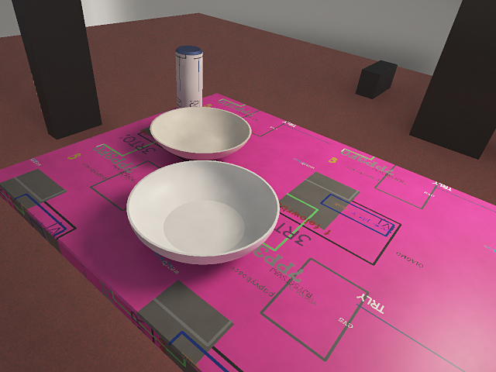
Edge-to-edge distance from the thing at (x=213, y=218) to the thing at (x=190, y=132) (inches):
1.4
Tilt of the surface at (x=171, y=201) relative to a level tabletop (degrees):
30
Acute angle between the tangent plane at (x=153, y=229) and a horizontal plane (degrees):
32
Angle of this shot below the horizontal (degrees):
36
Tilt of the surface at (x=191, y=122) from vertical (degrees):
53
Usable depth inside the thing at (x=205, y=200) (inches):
1.7
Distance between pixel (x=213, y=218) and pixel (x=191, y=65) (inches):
13.6
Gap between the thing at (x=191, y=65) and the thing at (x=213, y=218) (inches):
9.7
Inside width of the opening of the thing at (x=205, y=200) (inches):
7.3
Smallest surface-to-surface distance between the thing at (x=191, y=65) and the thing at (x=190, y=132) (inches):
1.3
